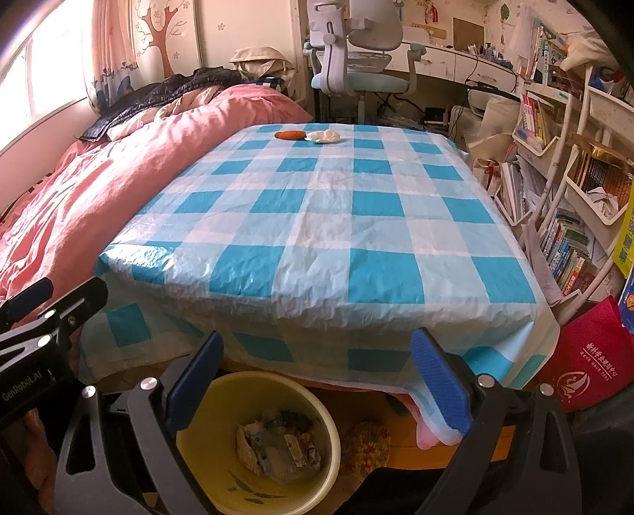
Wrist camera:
the spot at column 156, row 331 / the spot at column 139, row 309 distance (meters): 0.039
farthest of the spot at column 331, row 201 and the spot at column 260, row 470: spot at column 260, row 470
the spot at column 139, row 309 distance from lens (meters): 0.271
